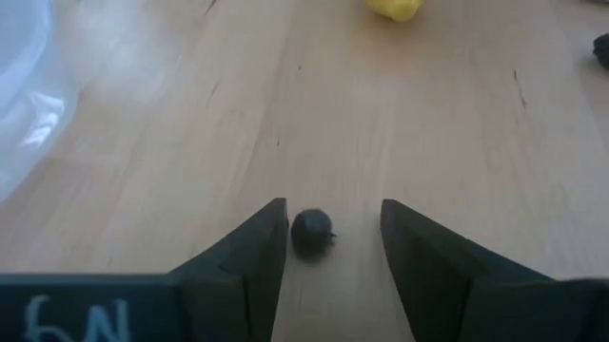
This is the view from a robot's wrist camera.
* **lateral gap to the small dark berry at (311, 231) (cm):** 0.8 left
